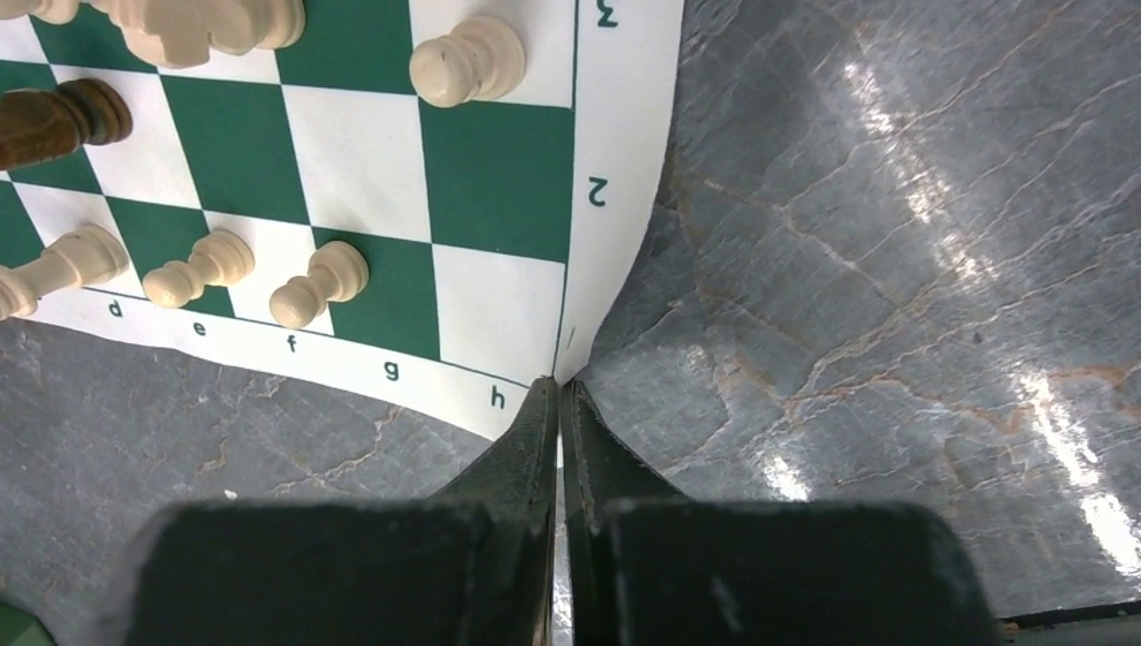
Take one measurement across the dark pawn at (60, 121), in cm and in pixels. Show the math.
Actual size: about 1.5 cm
Edges: (55, 90), (67, 153)
Apparent size = sqrt((67 - 55)^2 + (153 - 90)^2) = 64 px
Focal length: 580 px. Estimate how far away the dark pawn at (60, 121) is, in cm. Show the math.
Distance from the camera = focal length * actual size / apparent size = 580 * 1.5 / 64 = 13.6 cm
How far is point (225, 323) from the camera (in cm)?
19.1
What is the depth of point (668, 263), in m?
0.138
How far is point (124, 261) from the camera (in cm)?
18.7
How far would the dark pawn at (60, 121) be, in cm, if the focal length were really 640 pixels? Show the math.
Distance from the camera = focal length * actual size / apparent size = 640 * 1.5 / 64 = 15.0 cm
